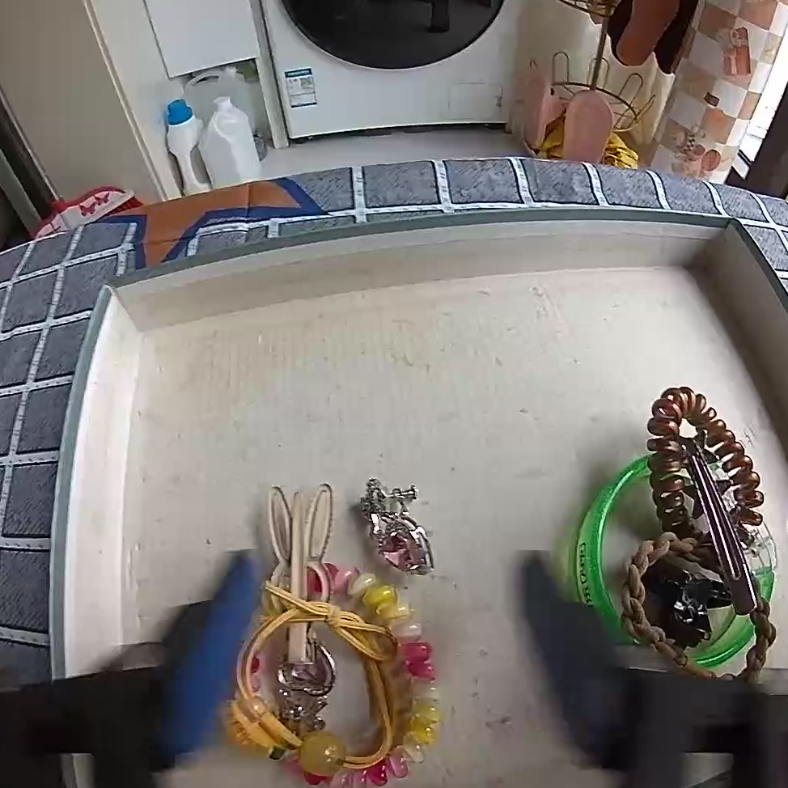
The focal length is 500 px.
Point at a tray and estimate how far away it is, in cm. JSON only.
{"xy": [487, 361], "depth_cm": 18.9}
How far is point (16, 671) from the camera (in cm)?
14.3
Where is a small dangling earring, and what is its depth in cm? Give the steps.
Pixel: (402, 543)
Endpoints: (382, 484), (404, 572)
Span in pixels = sqrt((404 - 382)^2 + (572 - 484)^2) = 91 px
Real span ≈ 2.9 cm
Depth = focal length * real span / span in pixels = 500 * 2.9 / 91 = 15.9 cm
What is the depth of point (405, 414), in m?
0.181
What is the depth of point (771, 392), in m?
0.177
